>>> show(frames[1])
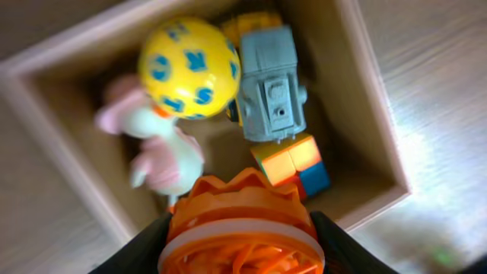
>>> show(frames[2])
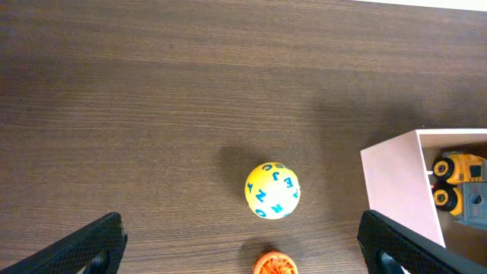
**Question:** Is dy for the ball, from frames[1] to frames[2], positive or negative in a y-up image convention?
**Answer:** negative

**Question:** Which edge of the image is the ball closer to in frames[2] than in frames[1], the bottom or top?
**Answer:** bottom

